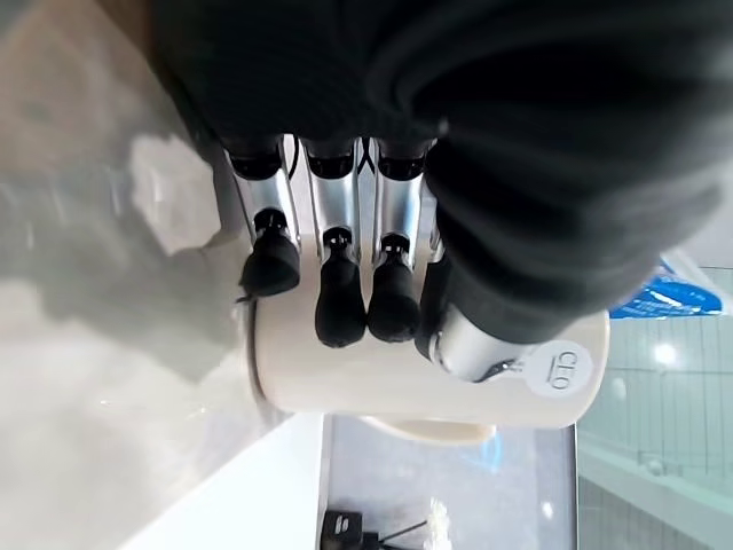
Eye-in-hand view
- In this picture, how far from the camera is the spot at 184,65? Answer in centimeters. No need to be exact.
- 7 cm
- How far away does the spot at 537,254 sit from the point where this was shot? Answer in centimeters. No need to be exact.
- 6 cm
- How far away does the spot at 72,390 sit from the point where this was shot? Answer in centimeters. No need to be exact.
- 6 cm
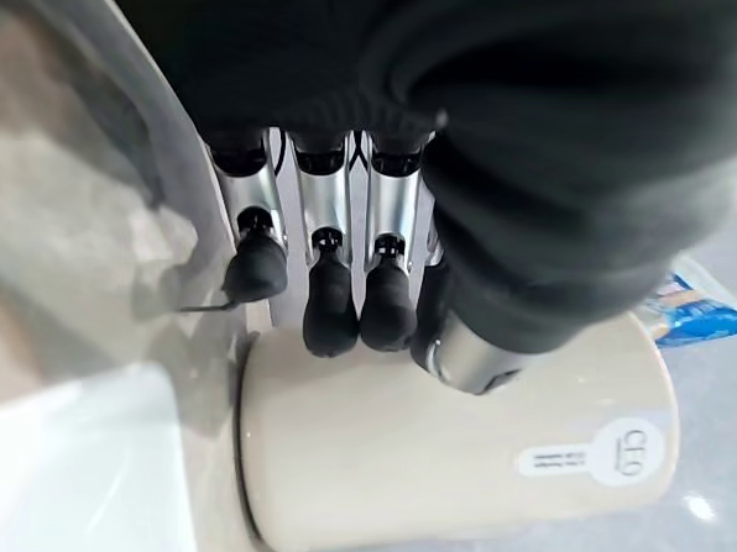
- In this picture, how far from the camera is the spot at 99,238? Answer in centimeters. No need to be exact.
- 7 cm
- How far away does the spot at 268,63 sit from the point where this was shot? Answer in centimeters. No need to be exact.
- 7 cm
- How far away does the spot at 668,447 sit from the point where this was shot? Answer in centimeters. No need to be exact.
- 13 cm
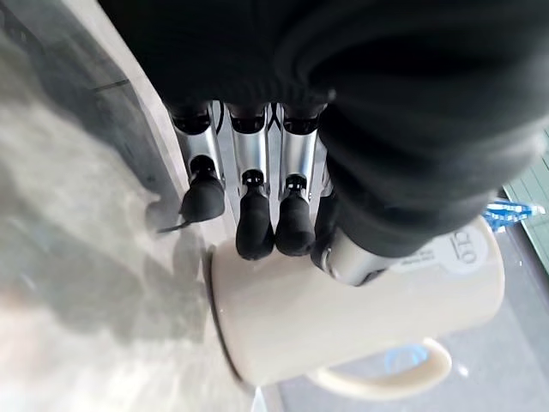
- In this picture, how far from the camera is the spot at 74,27? Answer in centimeters. No need to be exact.
- 8 cm
- How far away does the spot at 40,202 sit from the point where this was shot? Answer in centimeters. No need to be exact.
- 5 cm
- How far away does the spot at 292,281 sit from the point where this was shot? Answer in centimeters. No need to be exact.
- 13 cm
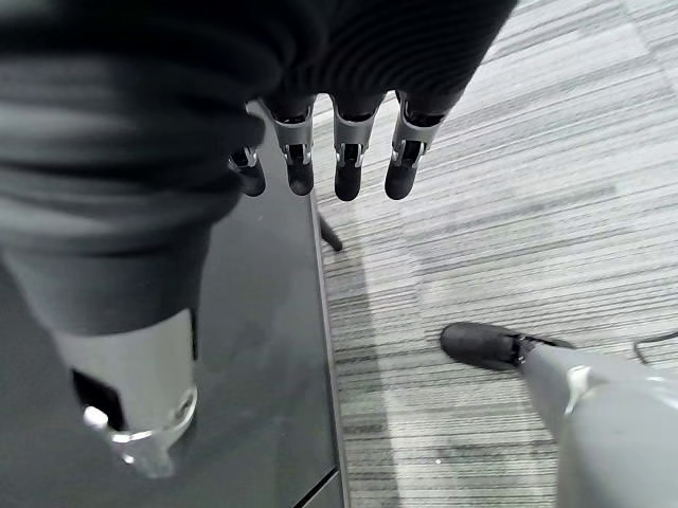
- In this picture, how far from the camera is the spot at 616,126? Answer in centimeters. No need to be exact.
- 53 cm
- How far away does the spot at 165,79 sit from the point where this was shot? Answer in centimeters. No need to be exact.
- 4 cm
- How far away does the spot at 139,198 sit from the point where this was shot? Answer in centimeters. No need to be exact.
- 5 cm
